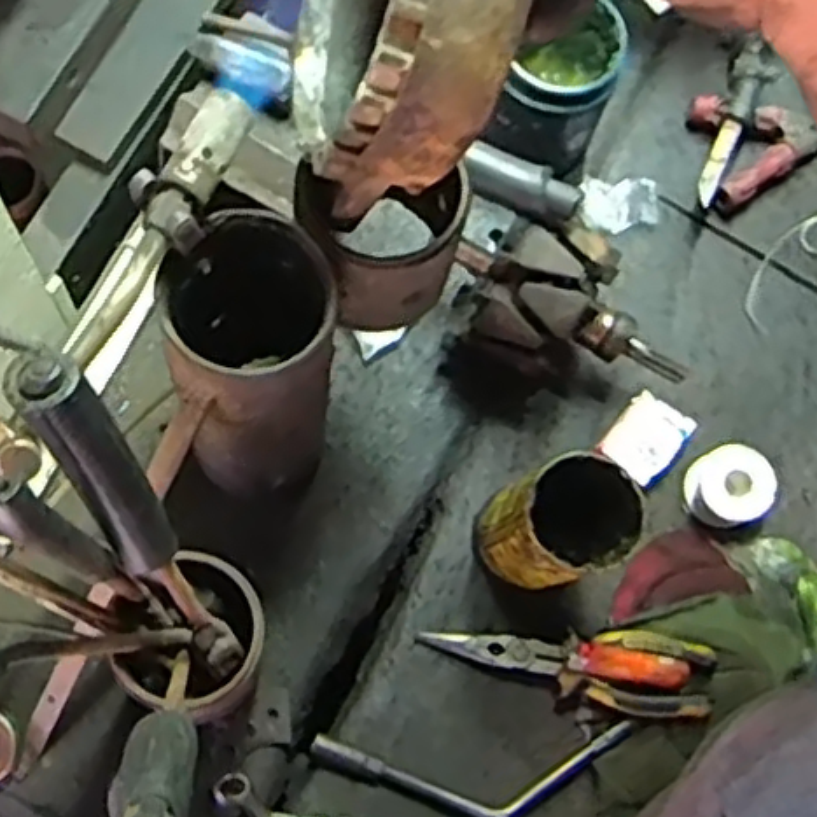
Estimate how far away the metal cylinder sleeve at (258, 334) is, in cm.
57.9
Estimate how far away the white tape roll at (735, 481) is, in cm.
70.0
